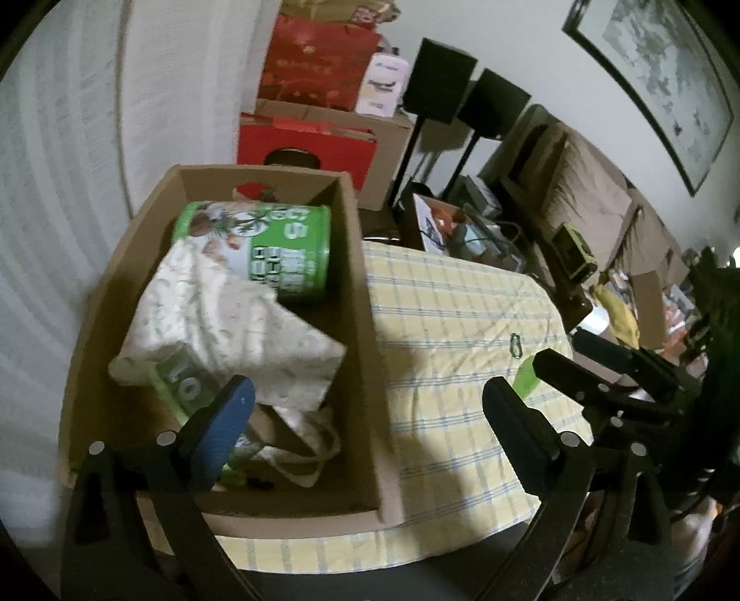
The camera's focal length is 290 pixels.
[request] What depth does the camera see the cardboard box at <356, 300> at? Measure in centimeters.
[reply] Somewhere near 21.8 centimeters.
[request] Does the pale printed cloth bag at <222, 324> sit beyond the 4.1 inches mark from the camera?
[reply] Yes.
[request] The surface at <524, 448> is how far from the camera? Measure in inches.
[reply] I'd estimate 2.8 inches.
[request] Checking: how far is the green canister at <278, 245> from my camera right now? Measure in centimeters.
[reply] The camera is 23.0 centimeters from the green canister at <278, 245>.
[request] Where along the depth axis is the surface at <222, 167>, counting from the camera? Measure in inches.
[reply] I'd say 11.5 inches.
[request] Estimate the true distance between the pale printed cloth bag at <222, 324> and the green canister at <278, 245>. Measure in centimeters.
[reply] My estimate is 8.2 centimeters.
